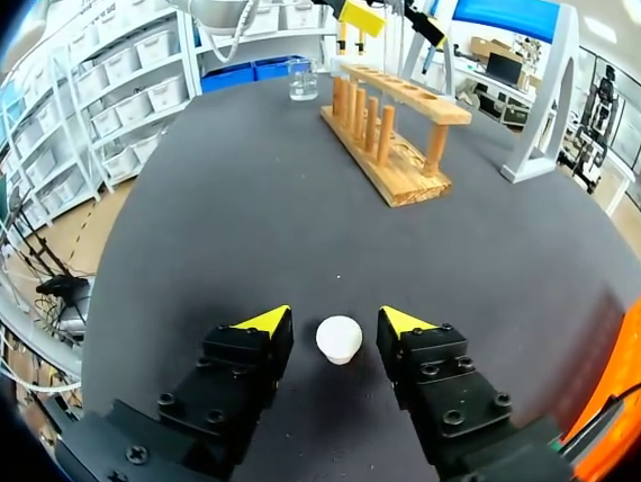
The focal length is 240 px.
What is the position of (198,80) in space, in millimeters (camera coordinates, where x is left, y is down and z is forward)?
(946, -1166, 1302)

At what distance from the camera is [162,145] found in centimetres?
32.8

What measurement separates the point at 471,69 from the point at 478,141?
78.96 inches

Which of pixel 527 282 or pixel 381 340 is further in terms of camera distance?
pixel 527 282

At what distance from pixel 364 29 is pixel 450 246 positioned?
7.67 inches

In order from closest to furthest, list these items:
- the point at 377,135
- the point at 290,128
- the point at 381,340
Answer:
the point at 381,340, the point at 377,135, the point at 290,128

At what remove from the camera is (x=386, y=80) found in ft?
0.69

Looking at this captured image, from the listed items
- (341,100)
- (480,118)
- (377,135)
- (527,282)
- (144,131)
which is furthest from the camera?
(144,131)

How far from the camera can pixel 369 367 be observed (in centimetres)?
11.4

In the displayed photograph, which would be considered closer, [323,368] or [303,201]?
[323,368]

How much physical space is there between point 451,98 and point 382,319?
0.53 meters

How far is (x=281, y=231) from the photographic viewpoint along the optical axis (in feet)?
0.60

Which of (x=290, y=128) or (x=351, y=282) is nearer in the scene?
(x=351, y=282)

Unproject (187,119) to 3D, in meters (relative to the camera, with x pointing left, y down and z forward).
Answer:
(0.295, -0.253, 0.407)

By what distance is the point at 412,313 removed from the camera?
133 millimetres

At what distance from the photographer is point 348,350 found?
3.83 inches

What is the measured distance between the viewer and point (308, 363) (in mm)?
118

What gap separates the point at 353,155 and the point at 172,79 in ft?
6.06

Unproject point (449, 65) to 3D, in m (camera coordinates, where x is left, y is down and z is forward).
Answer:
(-0.270, -0.370, 0.347)

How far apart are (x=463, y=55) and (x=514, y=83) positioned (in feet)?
2.02

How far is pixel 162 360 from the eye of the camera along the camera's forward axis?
0.377 ft

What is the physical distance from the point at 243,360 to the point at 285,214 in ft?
0.45

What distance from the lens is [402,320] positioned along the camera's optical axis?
3.94 inches
